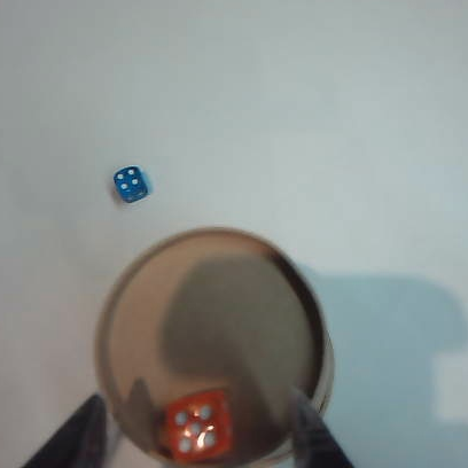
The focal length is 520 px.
Q1. Sorting by position in the frame with the lowest in the image listed first, which of the blue die at x=131, y=186 or the orange dice at x=197, y=419 comes first?
A. the orange dice
B. the blue die
A1. A

Q2. In 'the orange dice at x=197, y=419 is ___ the camera than the blue die at x=131, y=186', which phrase, closer to or farther from, would make the sentence right?
A. closer to
B. farther from
A2. A

